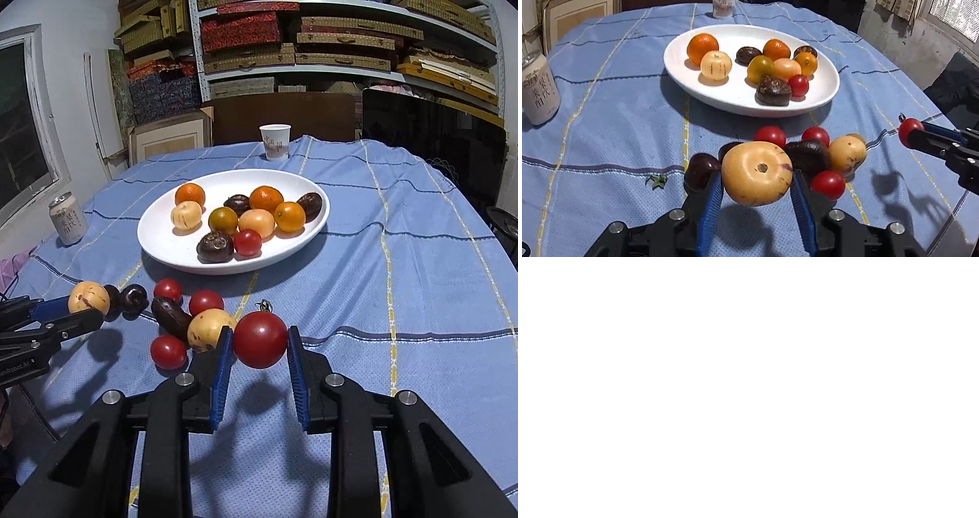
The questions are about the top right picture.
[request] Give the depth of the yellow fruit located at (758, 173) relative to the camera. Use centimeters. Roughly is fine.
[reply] Depth: 11 centimeters.
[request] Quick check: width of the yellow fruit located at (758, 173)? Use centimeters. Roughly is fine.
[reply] My estimate is 4 centimeters.
